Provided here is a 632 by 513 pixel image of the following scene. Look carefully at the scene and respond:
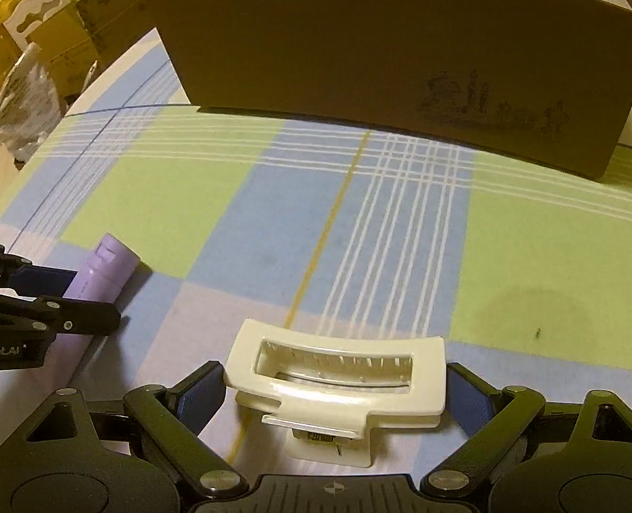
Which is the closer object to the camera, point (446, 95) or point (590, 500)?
point (590, 500)

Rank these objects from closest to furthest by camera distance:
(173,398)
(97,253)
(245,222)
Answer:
1. (173,398)
2. (97,253)
3. (245,222)

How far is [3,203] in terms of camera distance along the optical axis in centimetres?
33.7

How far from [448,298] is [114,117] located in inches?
15.12

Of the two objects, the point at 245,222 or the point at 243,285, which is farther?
the point at 245,222

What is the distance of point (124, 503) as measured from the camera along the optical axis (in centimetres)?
4.6

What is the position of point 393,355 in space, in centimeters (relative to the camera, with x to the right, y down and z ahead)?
(2.6, 3.3, 12.6)

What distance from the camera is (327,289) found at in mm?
196

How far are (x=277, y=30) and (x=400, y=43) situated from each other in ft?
0.269

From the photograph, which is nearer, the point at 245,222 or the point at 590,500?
the point at 590,500

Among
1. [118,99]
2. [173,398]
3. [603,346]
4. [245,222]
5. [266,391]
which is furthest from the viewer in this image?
[118,99]

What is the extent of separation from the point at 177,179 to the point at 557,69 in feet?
0.857

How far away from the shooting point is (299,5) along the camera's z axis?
0.201m

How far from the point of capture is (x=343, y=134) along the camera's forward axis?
267mm

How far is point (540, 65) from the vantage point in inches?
6.46

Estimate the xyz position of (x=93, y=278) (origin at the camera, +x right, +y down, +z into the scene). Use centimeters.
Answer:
(-12.7, 1.1, 19.5)

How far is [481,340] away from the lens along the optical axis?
16.4 centimetres

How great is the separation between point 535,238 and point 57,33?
4.222 ft

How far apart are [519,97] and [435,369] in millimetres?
165

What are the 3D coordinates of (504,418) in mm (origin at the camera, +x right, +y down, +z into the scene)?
(43, 37, 76)

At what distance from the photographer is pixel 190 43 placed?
0.856 ft

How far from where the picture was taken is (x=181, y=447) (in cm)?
6.7

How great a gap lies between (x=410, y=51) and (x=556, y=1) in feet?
0.298
